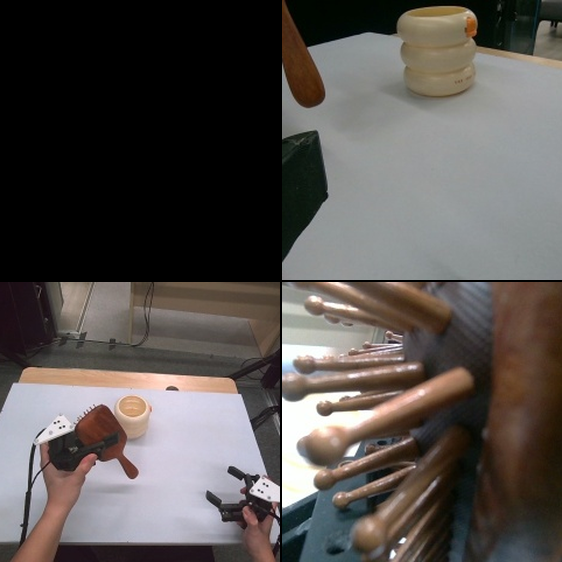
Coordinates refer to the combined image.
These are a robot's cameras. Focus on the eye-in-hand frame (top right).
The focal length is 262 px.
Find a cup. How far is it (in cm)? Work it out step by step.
Position in the image: (440, 49)
Edges: (401, 51), (476, 51)
Span in the image = 476 - 401 = 75 px
Physical span: about 9.7 cm
Depth = focal length * physical span / span in the image = 262 * 9.7 / 75 = 33.9 cm
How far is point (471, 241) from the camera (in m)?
0.173
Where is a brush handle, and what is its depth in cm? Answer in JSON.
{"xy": [294, 54], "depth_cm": 22.5}
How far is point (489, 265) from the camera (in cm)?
15.9
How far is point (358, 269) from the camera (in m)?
0.161
